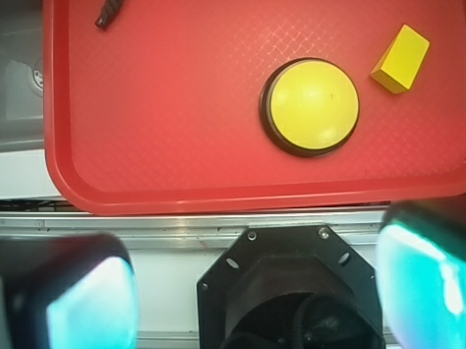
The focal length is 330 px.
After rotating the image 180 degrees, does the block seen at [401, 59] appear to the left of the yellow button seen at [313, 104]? Yes.
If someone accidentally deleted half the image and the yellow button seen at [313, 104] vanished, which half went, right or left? Right.
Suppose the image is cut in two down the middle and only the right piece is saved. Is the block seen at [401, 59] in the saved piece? Yes.
